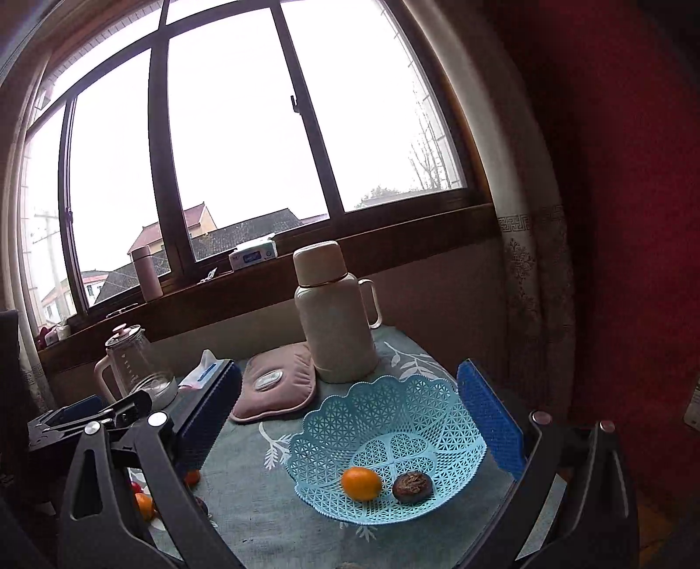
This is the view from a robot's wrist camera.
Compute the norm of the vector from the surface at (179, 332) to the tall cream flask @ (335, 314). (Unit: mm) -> Measured point to point, the surface at (179, 332) and the tall cream flask @ (335, 314) are 509 millimeters apart.
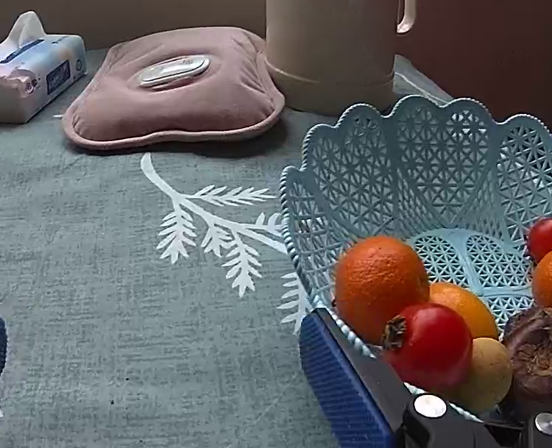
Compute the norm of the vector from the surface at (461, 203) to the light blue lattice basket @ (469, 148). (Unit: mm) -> Measured point to point, the surface at (461, 203) and the light blue lattice basket @ (469, 148) are 34 millimeters apart.
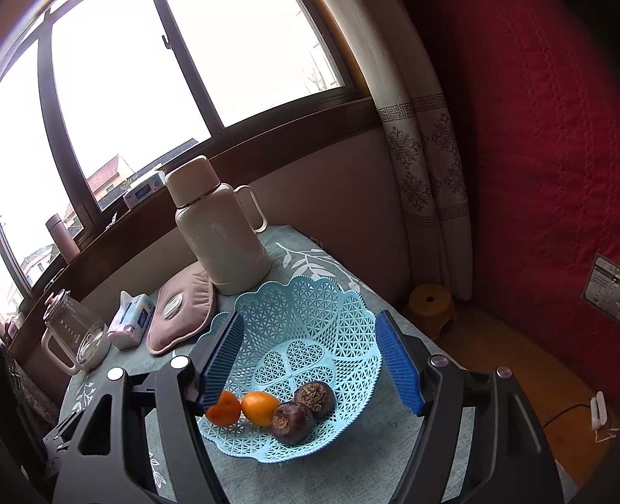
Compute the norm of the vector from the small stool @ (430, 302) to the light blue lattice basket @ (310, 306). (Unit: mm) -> Measured point to point, the small stool @ (430, 302) and the light blue lattice basket @ (310, 306) are 806 millimeters apart.
